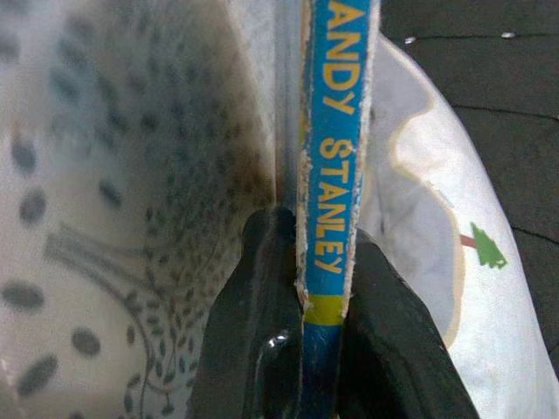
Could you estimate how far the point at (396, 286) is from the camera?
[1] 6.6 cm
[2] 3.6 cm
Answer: 1
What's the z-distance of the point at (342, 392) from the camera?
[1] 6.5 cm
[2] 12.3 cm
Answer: 1
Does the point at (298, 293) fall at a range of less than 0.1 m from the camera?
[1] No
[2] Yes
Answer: 2
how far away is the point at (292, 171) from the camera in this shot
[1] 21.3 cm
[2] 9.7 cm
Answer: 2
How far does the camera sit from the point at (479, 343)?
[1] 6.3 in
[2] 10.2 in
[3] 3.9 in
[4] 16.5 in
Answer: 2
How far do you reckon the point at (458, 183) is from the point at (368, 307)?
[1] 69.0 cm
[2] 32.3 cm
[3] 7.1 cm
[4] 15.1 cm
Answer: 2
